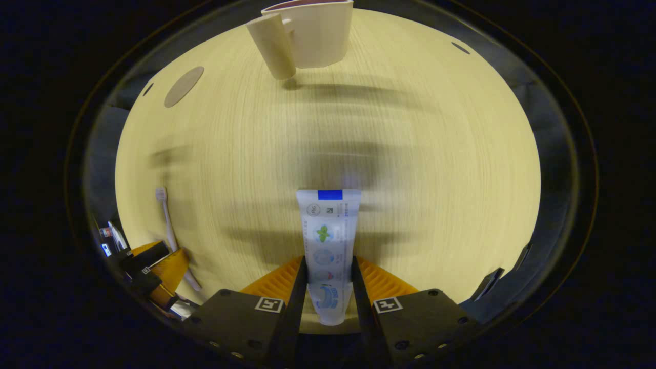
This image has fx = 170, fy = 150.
(1) Any idea how far the surface at (397, 193) is from the surface at (425, 192) in m? A rough figure will do.
Solution: About 0.03 metres, straight-line.
(2) i need the depth for the surface at (425, 192)
I need it in m. A rough figure will do.
Solution: Approximately 0.13 metres.
(3) What's the z-distance of the white toothpaste tube at (328, 230) from the camera in m? A rough figure will do.
Solution: Roughly 0.12 metres from the viewpoint.
(4) Estimate the camera's range to the surface at (306, 159). I need it in m. A rough figure will do.
Solution: Looks like 0.13 metres.
(5) Please report the distance between the lens and the surface at (397, 193). I need it in m. A rough figure will do.
Solution: Somewhere near 0.13 metres.
(6) depth of the surface at (451, 193)
I need it in m. A rough figure will do.
Solution: Close to 0.13 metres.
